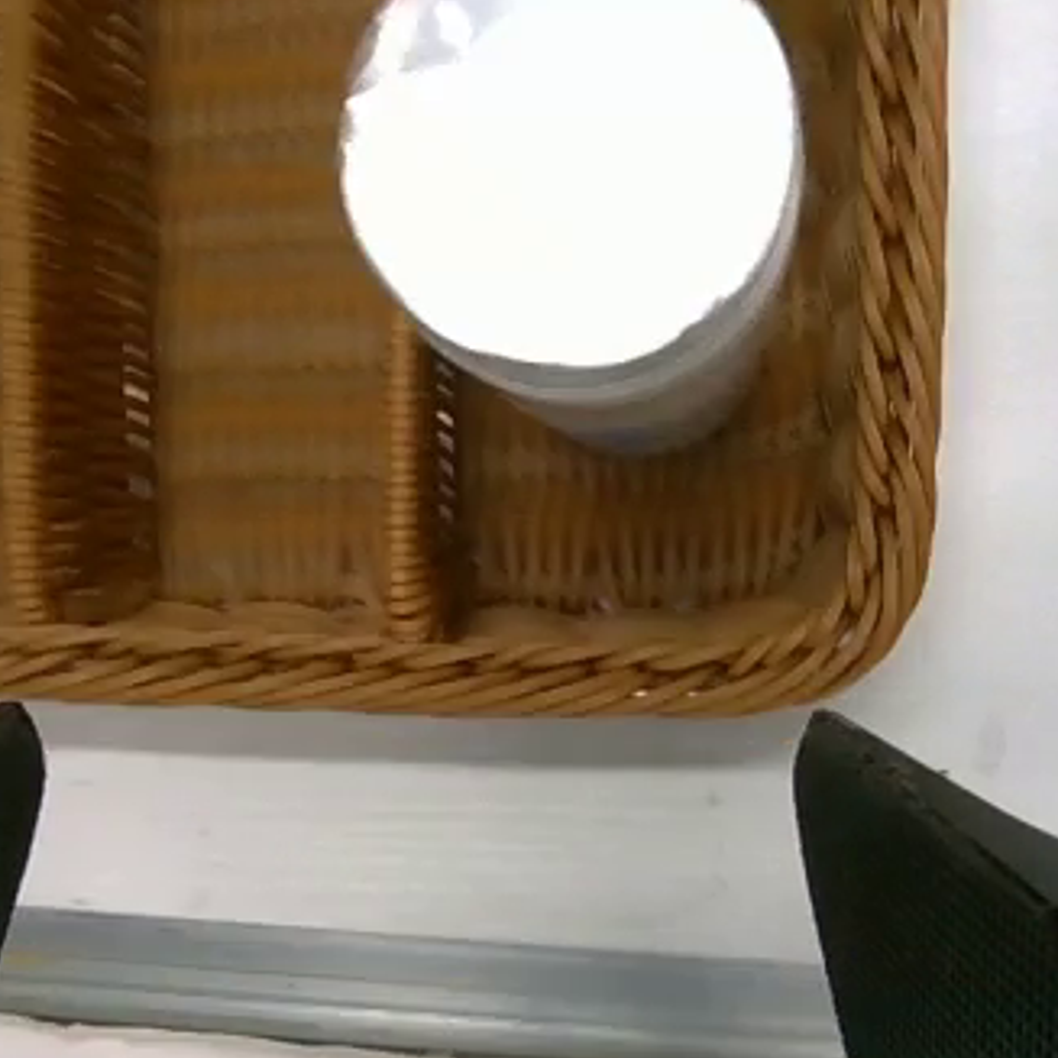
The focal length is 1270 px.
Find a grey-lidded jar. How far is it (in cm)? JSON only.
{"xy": [574, 114], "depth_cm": 15.3}
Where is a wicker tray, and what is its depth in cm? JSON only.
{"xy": [21, 386], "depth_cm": 27.5}
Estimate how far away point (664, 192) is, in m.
0.152
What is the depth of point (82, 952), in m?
0.351
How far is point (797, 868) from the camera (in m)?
0.314
